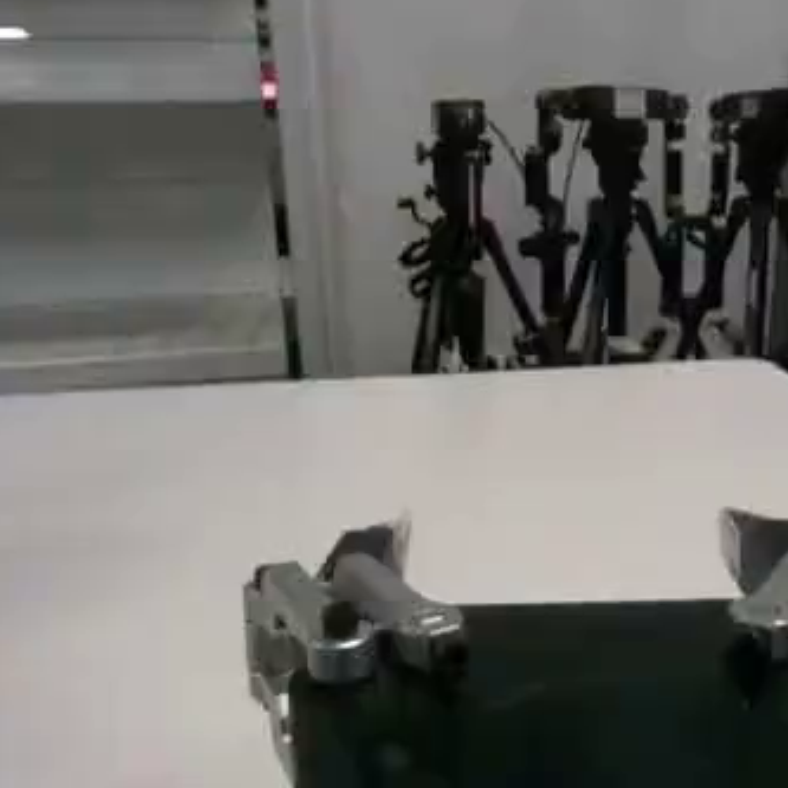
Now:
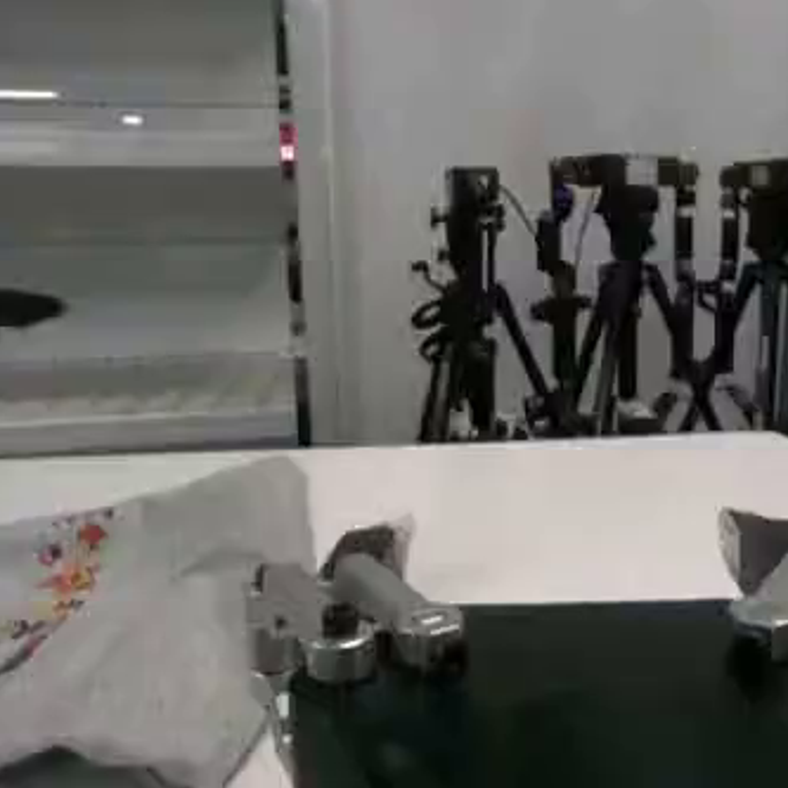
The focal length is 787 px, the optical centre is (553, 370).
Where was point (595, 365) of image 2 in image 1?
[584, 302]
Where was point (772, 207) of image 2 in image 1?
[762, 139]
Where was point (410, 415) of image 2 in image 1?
[401, 350]
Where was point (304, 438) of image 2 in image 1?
[294, 373]
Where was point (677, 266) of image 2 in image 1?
[667, 201]
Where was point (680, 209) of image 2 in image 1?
[669, 143]
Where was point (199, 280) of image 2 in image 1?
[184, 221]
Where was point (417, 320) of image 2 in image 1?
[405, 258]
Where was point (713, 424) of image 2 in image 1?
[704, 358]
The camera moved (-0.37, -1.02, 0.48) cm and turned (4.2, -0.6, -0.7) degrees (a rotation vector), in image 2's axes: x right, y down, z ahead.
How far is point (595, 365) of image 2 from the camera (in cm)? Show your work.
Same point in image 1: (584, 302)
Lens distortion: small
With the camera's turn undone = (584, 302) rotated by (-4.2, 0.6, 0.7) degrees = (593, 360)
Disparity in y = 360 - 365 = -5 px, too small to triangulate
Estimated depth ≈ 133.8 cm
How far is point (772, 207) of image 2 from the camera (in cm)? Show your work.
Same point in image 1: (762, 139)
Lens distortion: small
With the camera's turn undone = (762, 139) rotated by (-4.2, 0.6, 0.7) degrees = (769, 202)
Disparity in y = 202 - 207 = -5 px, too small to triangulate
Estimated depth ≈ 134.6 cm
